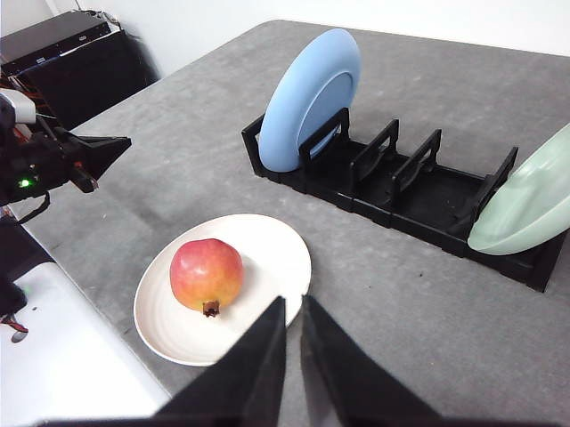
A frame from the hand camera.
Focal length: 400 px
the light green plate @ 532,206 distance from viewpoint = 417 mm
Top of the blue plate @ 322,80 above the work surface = 183 mm
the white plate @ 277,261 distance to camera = 474 mm
